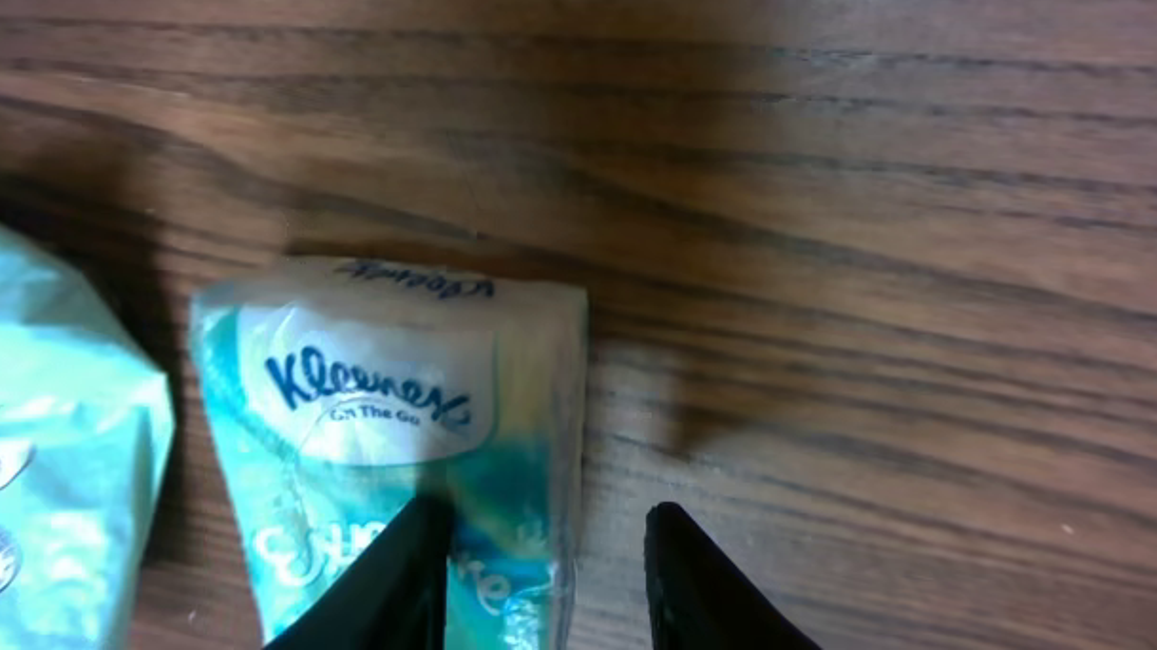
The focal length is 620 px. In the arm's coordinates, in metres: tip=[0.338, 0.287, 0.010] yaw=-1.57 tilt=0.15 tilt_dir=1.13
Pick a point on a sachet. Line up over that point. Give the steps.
Sachet: pixel (46, 462)
Where the gripper would land: (561, 531)
Offset right in the picture ≈ -0.092 m
Offset up in the picture ≈ 0.002 m
Picture right, in the arm's axes = (cos(yaw), sin(yaw)) = (cos(-1.57), sin(-1.57)) = (0.001, -1.000)
Picture up, in the arm's axes = (-sin(yaw), cos(yaw)) = (1.000, 0.001)
Move = offset right × picture right + offset up × picture up = -0.092 × (0.001, -1.000) + 0.002 × (1.000, 0.001) = (0.002, 0.092) m
Goal = tip + move = (0.338, 0.287) + (0.002, 0.092) = (0.340, 0.379) m
Length of the move = √(0.002² + 0.092²) = 0.092 m
Lined up before the move (within 0.02 m)? 0.092 ≥ 0.02, so no
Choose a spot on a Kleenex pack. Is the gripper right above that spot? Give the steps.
Kleenex pack: pixel (369, 403)
Where the gripper would land: (561, 531)
Offset right in the picture ≈ -0.026 m
Offset up in the picture ≈ 0.024 m
Picture right, in the arm's axes = (cos(yaw), sin(yaw)) = (cos(-1.57), sin(-1.57)) = (0.001, -1.000)
Picture up, in the arm's axes = (-sin(yaw), cos(yaw)) = (1.000, 0.001)
Move = offset right × picture right + offset up × picture up = -0.026 × (0.001, -1.000) + 0.024 × (1.000, 0.001) = (0.024, 0.026) m
Goal = tip + move = (0.338, 0.287) + (0.024, 0.026) = (0.362, 0.313) m
Length of the move = √(0.024² + 0.026²) = 0.035 m
Lined up (within 0.02 m)? 0.035 ≥ 0.02, so no
